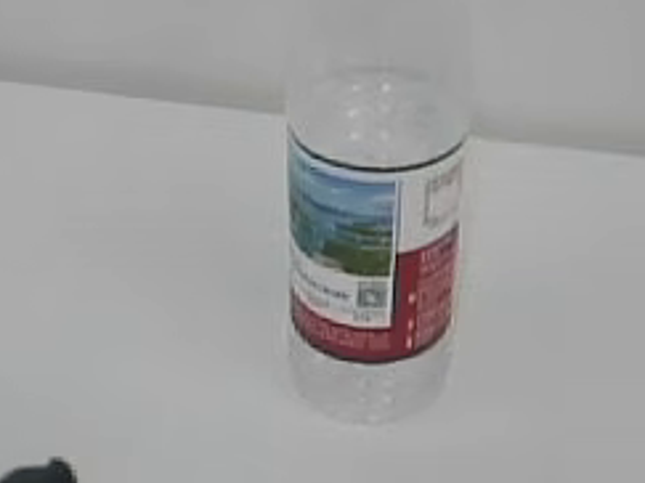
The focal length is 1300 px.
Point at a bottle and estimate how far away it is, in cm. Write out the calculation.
Pixel: (380, 107)
Edges: (290, 127), (465, 127)
Size in pixels = 465 − 290 = 175 px
Physical size ≈ 5.8 cm
Depth = focal length × physical size ÷ size in pixels = 1300 × 5.8 ÷ 175 = 43.1 cm
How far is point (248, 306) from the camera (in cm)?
55.4
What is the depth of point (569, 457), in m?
0.496
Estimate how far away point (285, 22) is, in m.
0.661
